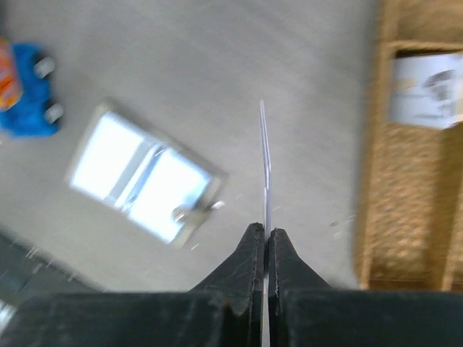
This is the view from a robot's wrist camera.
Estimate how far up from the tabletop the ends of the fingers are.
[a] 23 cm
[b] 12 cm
a
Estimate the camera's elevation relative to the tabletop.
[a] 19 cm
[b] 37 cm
b
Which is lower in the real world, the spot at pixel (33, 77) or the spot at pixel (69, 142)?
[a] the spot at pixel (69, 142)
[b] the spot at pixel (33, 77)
a
